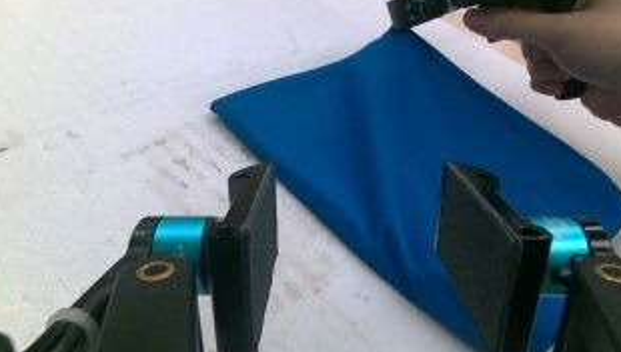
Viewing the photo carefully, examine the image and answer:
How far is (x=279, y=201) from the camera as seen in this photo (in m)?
0.232

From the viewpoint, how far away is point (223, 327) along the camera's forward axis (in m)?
0.084

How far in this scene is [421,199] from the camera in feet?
0.826

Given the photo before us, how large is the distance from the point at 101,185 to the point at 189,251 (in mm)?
157

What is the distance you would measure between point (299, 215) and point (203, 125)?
0.086 m

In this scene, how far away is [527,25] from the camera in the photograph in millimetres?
271

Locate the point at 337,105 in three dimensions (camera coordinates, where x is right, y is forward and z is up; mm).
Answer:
(19, 298, 48)

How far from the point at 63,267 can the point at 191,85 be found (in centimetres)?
15.0

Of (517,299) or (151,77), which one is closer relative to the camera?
(517,299)

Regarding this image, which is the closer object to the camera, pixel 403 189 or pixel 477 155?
pixel 403 189

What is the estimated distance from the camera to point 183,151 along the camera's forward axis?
246mm

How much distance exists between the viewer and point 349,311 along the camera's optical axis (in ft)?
0.633

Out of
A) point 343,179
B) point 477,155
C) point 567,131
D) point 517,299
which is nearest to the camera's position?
point 517,299

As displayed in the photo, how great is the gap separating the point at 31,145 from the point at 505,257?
0.771ft

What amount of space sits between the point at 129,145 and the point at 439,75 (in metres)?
0.218

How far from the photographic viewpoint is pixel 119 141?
0.242m

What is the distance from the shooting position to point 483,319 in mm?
86

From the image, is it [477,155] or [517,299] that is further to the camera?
[477,155]

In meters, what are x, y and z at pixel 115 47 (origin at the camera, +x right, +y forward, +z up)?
(-0.135, 0.308, 0.089)

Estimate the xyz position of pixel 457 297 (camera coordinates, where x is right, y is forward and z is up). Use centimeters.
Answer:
(7.0, 20.2, -5.8)

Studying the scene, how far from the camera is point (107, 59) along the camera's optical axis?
0.296 meters

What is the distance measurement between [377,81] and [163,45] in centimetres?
15.7

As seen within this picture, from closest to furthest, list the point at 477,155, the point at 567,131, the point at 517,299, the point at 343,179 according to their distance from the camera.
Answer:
the point at 517,299
the point at 343,179
the point at 477,155
the point at 567,131
